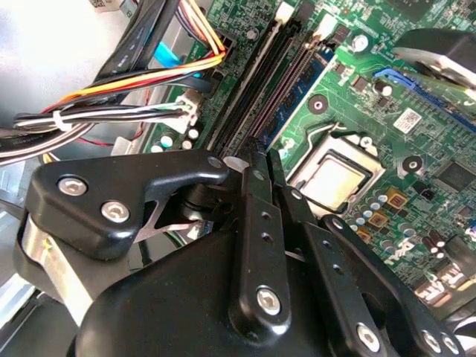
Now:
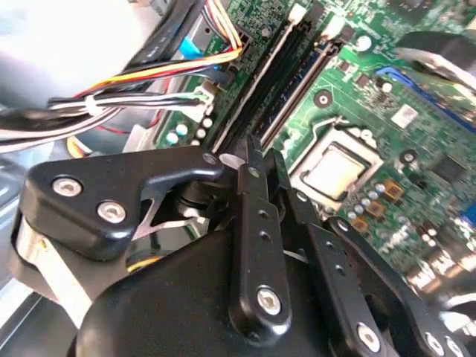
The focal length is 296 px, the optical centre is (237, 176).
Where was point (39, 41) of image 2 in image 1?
[13, 50]
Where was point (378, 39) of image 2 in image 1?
[376, 37]
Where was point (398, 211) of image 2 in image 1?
[402, 221]
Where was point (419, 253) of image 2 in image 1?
[426, 264]
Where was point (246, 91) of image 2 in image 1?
[232, 99]
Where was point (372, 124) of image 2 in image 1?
[372, 130]
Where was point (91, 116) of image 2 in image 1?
[62, 132]
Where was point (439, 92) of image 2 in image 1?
[446, 96]
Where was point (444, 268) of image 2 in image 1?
[454, 281]
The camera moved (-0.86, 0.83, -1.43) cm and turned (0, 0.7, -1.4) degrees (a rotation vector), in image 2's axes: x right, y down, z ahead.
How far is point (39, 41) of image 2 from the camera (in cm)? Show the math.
Same point in image 1: (13, 50)
Lens distortion: small
With the camera's turn undone = (13, 50) rotated by (0, -0.7, 1.4) degrees = (10, 43)
Disparity in x = 10 − 39 = -29 px
Pixels from centre = 10 − 237 = -227 px
Depth = (focal length × move right − pixels from centre × move ahead) / disparity = (296 × (-0.86) − (-227) × (-1.43)) / (-29) = (-254.56 − 324.61) / (-29) = -579.17 / (-29) = 20.0 cm
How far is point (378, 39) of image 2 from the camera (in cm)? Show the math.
Same point in image 1: (376, 37)
Lens distortion: small
With the camera's turn undone = (376, 37) rotated by (0, -0.7, 1.4) degrees = (375, 41)
Disparity in x = 375 − 378 = -3 px, too small to triangulate
Depth ≈ 17.3 cm
